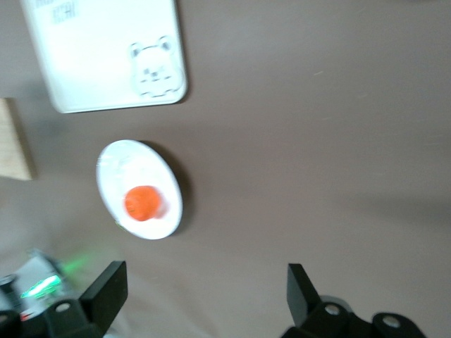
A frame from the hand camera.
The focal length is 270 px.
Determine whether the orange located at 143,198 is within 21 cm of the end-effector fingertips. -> no
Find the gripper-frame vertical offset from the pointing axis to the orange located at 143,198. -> down 4.4 cm
